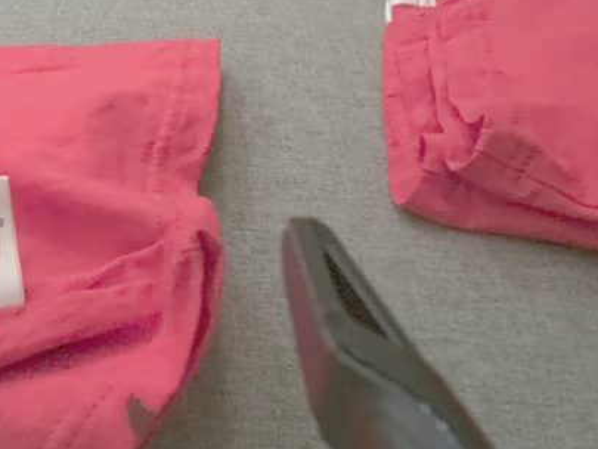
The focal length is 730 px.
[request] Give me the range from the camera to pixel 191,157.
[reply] around 22.4 centimetres
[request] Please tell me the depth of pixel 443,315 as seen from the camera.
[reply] around 22.3 centimetres
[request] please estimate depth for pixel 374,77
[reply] around 30.7 centimetres
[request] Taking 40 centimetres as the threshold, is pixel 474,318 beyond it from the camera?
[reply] no
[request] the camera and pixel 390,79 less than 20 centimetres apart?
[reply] no
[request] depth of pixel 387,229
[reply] around 24.3 centimetres
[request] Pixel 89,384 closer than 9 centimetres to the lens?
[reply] no
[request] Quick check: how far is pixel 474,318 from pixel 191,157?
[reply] around 9.3 centimetres
